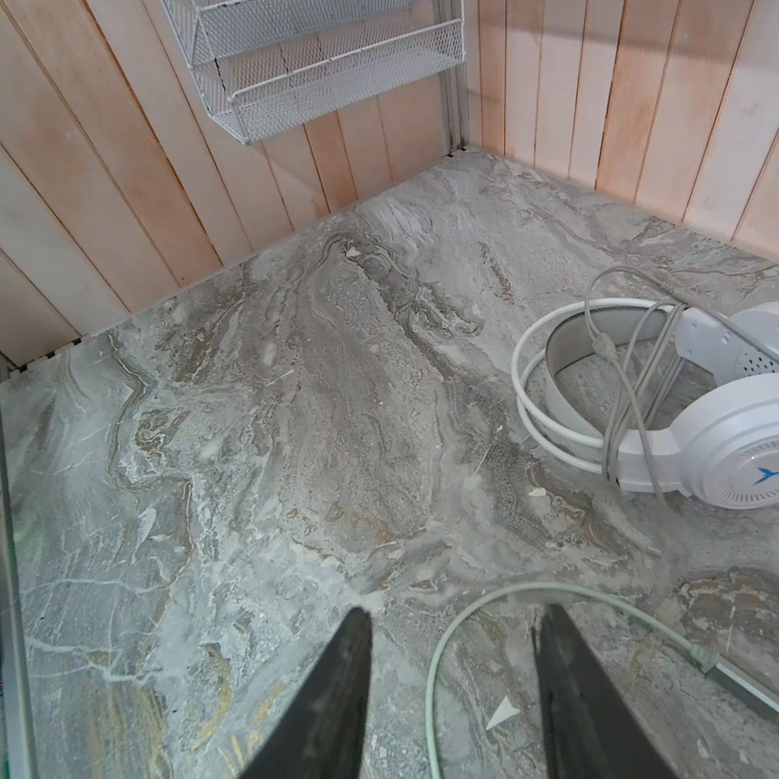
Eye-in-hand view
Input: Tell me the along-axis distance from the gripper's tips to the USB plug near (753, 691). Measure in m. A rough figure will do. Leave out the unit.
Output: 0.08
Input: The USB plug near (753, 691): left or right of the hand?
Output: right
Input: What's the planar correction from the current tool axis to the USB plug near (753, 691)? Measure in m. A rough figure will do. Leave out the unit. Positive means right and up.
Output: [0.17, -0.17]
